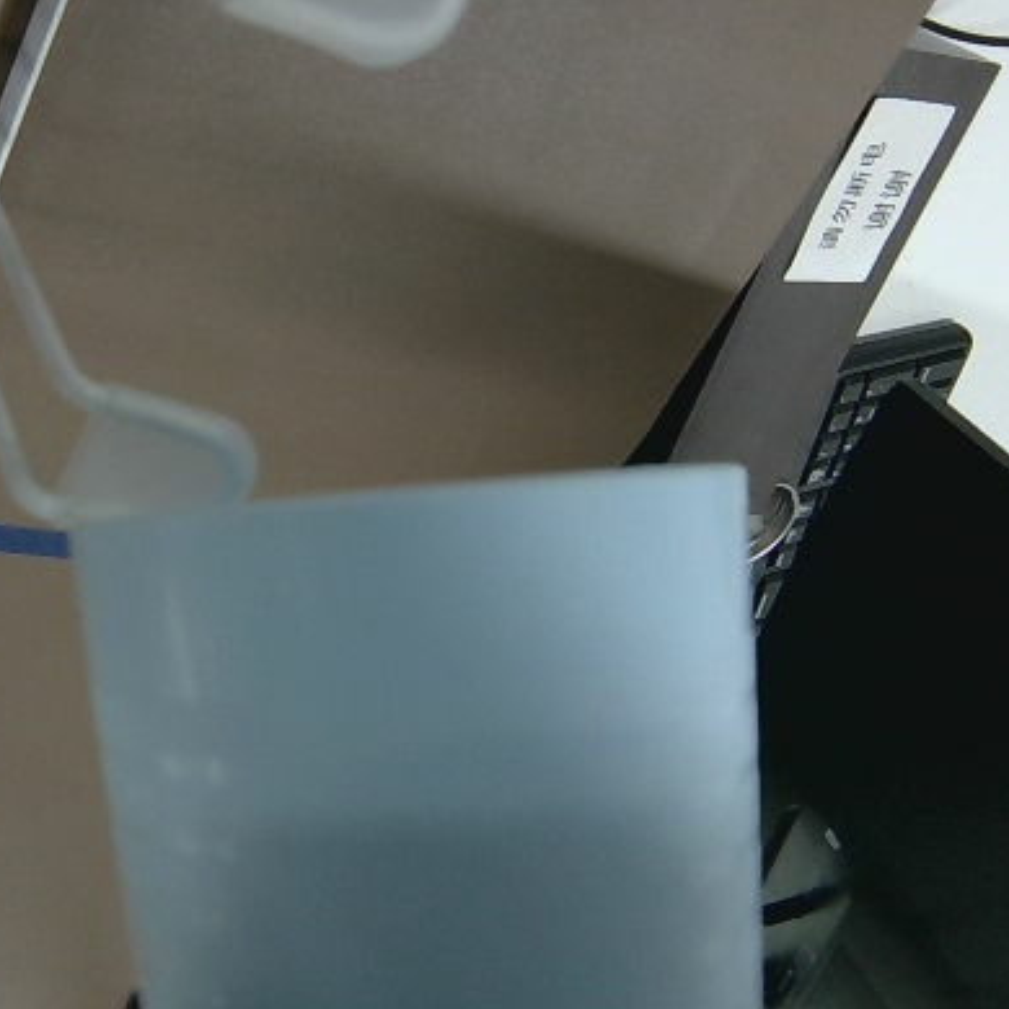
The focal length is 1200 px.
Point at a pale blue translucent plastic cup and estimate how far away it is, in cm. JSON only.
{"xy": [417, 741], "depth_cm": 9.8}
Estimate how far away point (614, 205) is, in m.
0.38
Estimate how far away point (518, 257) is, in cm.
37.2
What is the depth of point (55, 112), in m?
0.28
